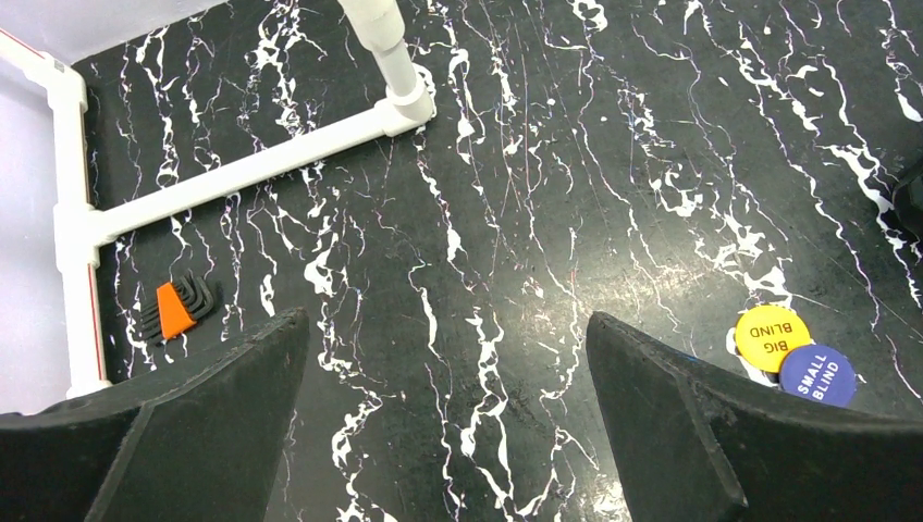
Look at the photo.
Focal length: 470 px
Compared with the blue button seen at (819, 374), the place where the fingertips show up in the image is higher.
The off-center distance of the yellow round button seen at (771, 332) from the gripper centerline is 23.5cm to the right.
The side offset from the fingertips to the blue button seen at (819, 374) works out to 25.9cm to the right.
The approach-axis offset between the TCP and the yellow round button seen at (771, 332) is 9.9cm.
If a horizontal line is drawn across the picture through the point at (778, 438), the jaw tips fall above it.
